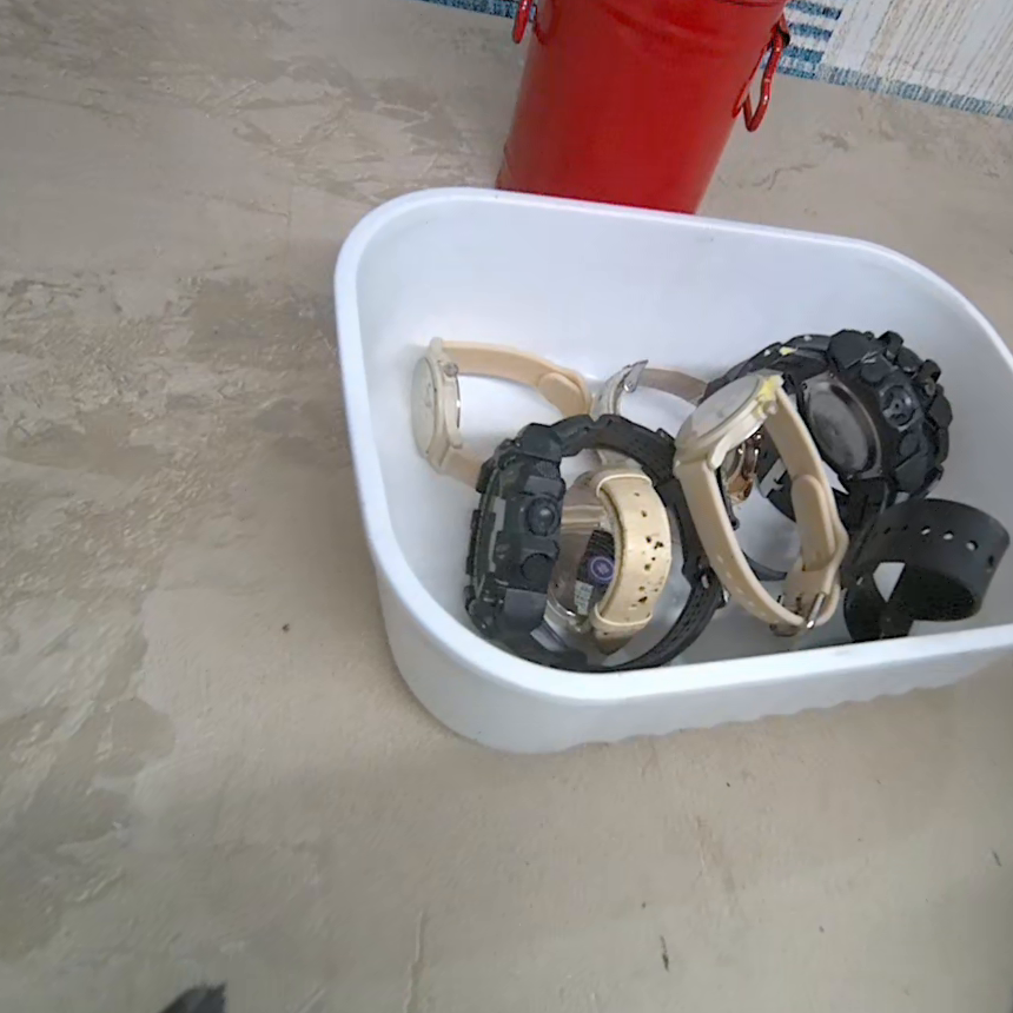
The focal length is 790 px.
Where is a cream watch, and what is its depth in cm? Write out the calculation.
Pixel: (750, 408)
Opposite edges: (721, 388), (808, 629)
Span in the image = sqrt((808 - 721)**2 + (629 - 388)**2) = 256 px
Actual span ~ 7.2 cm
Distance from the camera = focal length * actual span / span in the image = 790 * 7.2 / 256 = 22.2 cm
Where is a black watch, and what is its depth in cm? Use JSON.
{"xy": [523, 487], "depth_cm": 20.7}
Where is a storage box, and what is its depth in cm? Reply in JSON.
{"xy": [602, 285], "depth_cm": 27.6}
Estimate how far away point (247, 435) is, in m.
0.249
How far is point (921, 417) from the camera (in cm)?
26.3
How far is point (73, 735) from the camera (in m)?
0.190
